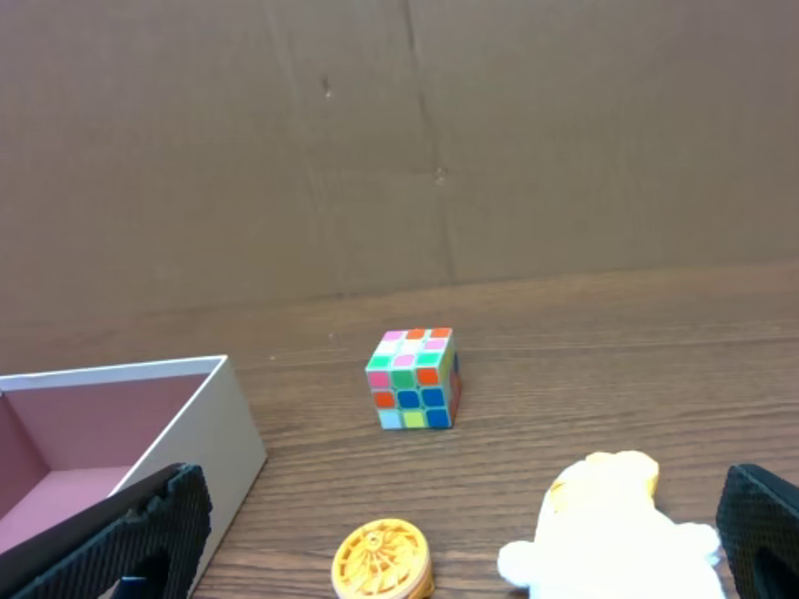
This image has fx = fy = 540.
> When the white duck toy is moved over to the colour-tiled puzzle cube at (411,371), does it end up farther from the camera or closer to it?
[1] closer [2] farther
[2] farther
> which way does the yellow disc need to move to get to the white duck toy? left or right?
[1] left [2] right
[2] right
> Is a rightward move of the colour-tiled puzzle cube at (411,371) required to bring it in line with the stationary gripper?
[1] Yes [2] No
[1] Yes
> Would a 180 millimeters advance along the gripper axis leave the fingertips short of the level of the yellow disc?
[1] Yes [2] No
[2] No
